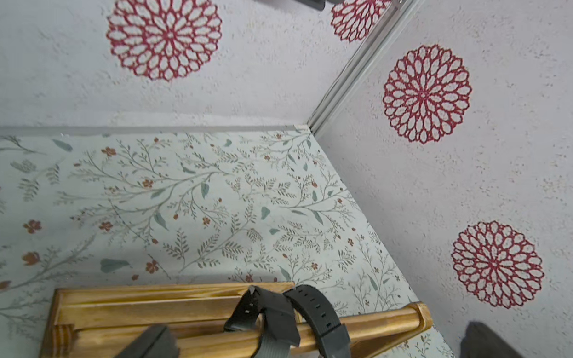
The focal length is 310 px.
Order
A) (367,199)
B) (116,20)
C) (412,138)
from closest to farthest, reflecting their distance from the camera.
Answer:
1. (116,20)
2. (412,138)
3. (367,199)

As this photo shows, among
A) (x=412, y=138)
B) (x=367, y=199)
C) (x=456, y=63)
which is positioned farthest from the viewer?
(x=367, y=199)

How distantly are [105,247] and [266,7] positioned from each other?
421 mm

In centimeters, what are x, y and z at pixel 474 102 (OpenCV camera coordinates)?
(39.7, -15.1, 60.0)

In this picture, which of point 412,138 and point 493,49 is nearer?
point 493,49

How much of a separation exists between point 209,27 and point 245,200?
28.3 centimetres

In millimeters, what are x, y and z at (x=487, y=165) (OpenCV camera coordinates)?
(423, -26, 598)

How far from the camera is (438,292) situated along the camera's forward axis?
71.9 cm

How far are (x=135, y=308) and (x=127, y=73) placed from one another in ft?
1.053

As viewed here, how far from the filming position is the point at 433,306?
731mm

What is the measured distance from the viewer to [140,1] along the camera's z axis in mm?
432

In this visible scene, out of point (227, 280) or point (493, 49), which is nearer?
point (227, 280)

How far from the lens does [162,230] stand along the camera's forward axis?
48.2 centimetres

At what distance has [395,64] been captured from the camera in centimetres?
72.3

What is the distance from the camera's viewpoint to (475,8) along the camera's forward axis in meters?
0.573

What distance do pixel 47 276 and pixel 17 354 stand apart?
75 millimetres

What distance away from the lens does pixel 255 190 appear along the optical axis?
0.613m

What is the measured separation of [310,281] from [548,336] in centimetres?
48.6

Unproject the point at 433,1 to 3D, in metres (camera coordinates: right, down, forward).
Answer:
(0.327, -0.371, 0.633)

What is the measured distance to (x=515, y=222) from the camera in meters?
0.575

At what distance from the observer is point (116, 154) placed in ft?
1.702

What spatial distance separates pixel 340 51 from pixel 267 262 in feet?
1.614
